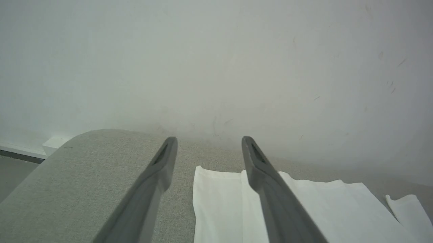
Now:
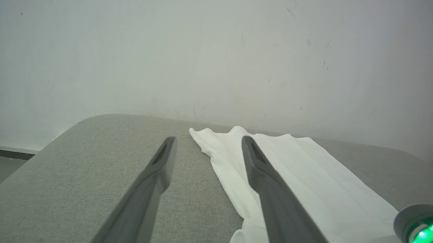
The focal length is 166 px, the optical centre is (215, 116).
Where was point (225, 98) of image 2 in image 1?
[255, 115]
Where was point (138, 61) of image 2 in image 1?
[148, 62]
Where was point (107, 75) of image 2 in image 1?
[107, 75]
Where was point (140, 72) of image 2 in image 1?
[150, 75]
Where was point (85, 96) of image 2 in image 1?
[81, 98]
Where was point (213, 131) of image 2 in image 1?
[243, 174]
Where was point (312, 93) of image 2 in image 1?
[365, 119]
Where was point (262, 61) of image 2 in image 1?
[312, 75]
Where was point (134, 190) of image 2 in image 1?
on the gripper
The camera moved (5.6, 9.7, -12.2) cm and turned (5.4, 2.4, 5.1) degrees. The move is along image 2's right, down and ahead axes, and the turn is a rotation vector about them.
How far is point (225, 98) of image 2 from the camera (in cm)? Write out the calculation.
Match in image 1: (255, 115)
Lens distortion: small
Corrected for the turn = (255, 115) rotated by (-5.4, -2.4, -5.1) degrees = (248, 127)
Parallax in y = 127 − 98 = 29 px
Pixels from centre = 127 − 116 = 11 px
Depth = (focal length × move down − pixels from centre × move ahead) / parallax = (166 × 9.7 − 11 × (-12.2)) / 29 = (1610.2 − (-134.2)) / 29 = 1744.4 / 29 = 60.2 cm
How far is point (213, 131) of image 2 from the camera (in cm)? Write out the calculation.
Match in image 1: (243, 174)
Lens distortion: small
Corrected for the turn = (243, 174) rotated by (-5.4, -2.4, -5.1) degrees = (243, 189)
Parallax in y = 189 − 131 = 58 px
Pixels from centre = 189 − 116 = 73 px
Depth = (focal length × move down − pixels from centre × move ahead) / parallax = (166 × 9.7 − 73 × (-12.2)) / 58 = (1610.2 − (-890.6)) / 58 = 2500.8 / 58 = 43.1 cm
